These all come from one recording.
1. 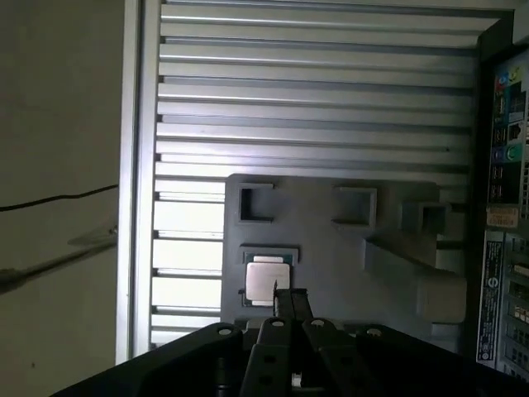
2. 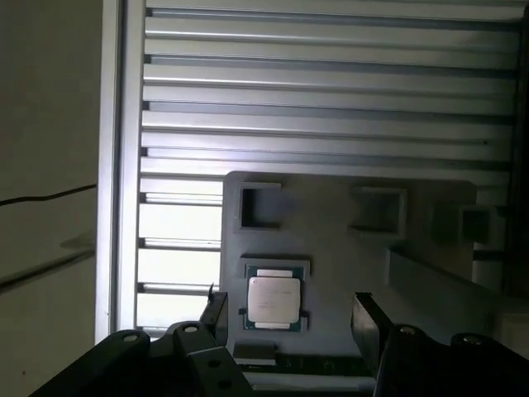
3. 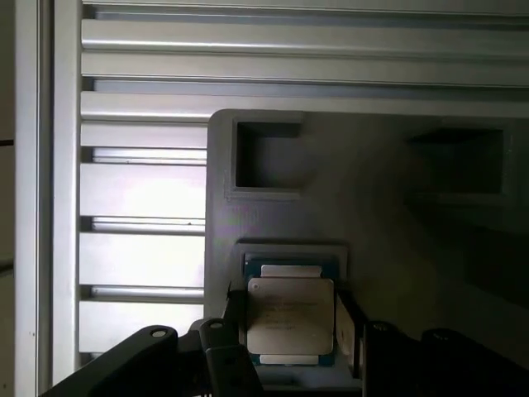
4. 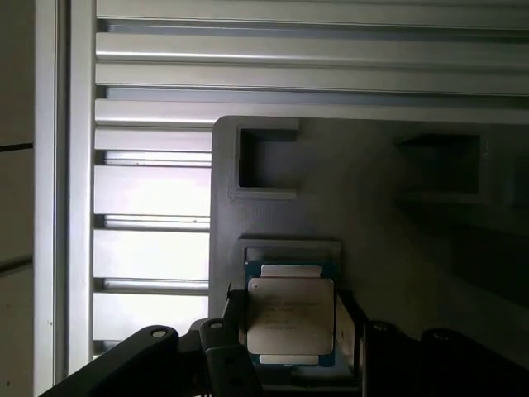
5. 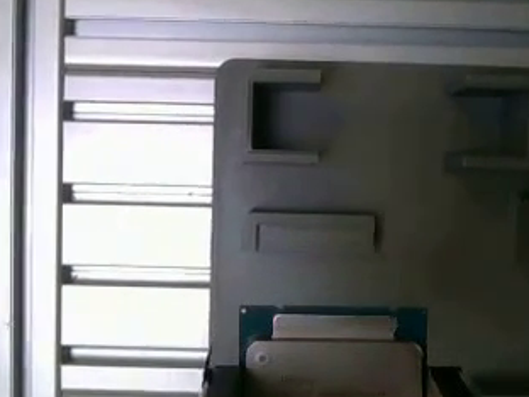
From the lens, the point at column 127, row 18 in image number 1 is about 13.0 inches away.
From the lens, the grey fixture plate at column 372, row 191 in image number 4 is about 7.6 inches away.
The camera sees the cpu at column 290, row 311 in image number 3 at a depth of 6.2 inches.
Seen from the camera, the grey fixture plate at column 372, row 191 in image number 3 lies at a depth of 7.0 inches.
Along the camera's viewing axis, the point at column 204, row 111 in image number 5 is 12.6 inches out.
